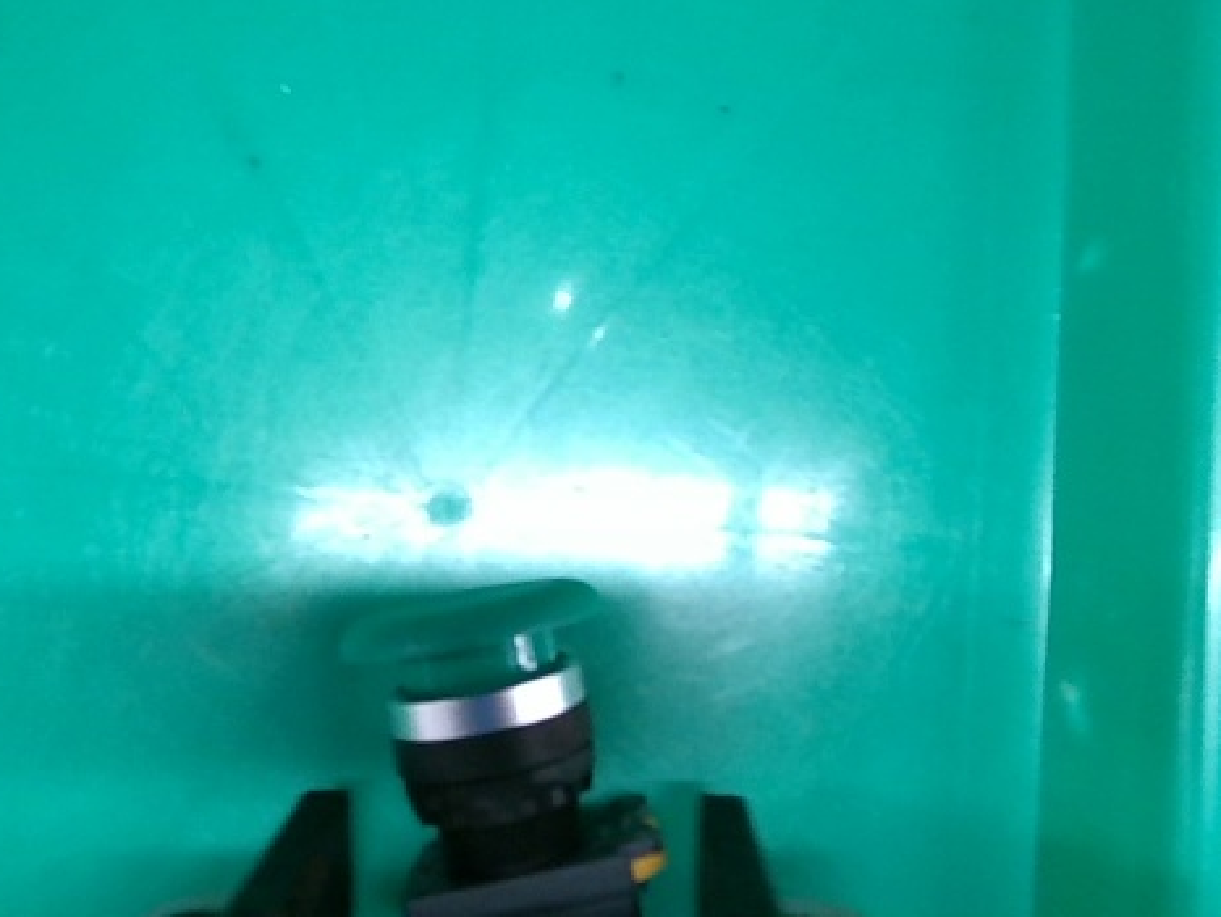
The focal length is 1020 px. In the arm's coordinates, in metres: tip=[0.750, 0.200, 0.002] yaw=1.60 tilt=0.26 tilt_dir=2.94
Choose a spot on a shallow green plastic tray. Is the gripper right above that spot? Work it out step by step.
Shallow green plastic tray: pixel (66, 242)
Spot straight below the gripper: (529, 850)
Gap right in the image ≈ -0.078 m
Gap up in the image ≈ 0.101 m
Image right, in the arm's axes = (cos(yaw), sin(yaw)) = (cos(1.60), sin(1.60)) = (-0.029, 1.000)
Image up, in the arm's axes = (-sin(yaw), cos(yaw)) = (-1.000, -0.029)
Move = gap right × image right + gap up × image up = -0.078 × (-0.029, 1.000) + 0.101 × (-1.000, -0.029) = (-0.099, -0.081) m
Target = tip + move = (0.750, 0.200) + (-0.099, -0.081) = (0.651, 0.119) m
Distance to move = √((-0.099)² + (-0.081)²) = 0.128 m
Lined up (within 0.02 m)? 0.128 ≥ 0.02, so no
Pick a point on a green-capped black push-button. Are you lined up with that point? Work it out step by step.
Green-capped black push-button: pixel (499, 766)
Spot straight below the gripper: (529, 850)
Gap right in the image ≈ -0.005 m
Gap up in the image ≈ 0.016 m
Image right, in the arm's axes = (cos(yaw), sin(yaw)) = (cos(1.60), sin(1.60)) = (-0.029, 1.000)
Image up, in the arm's axes = (-sin(yaw), cos(yaw)) = (-1.000, -0.029)
Move = gap right × image right + gap up × image up = -0.005 × (-0.029, 1.000) + 0.016 × (-1.000, -0.029) = (-0.016, -0.005) m
Target = tip + move = (0.750, 0.200) + (-0.016, -0.005) = (0.734, 0.195) m
Distance to move = √((-0.016)² + (-0.005)²) = 0.017 m
Lined up (within 0.02 m)? 0.017 < 0.02, so yes
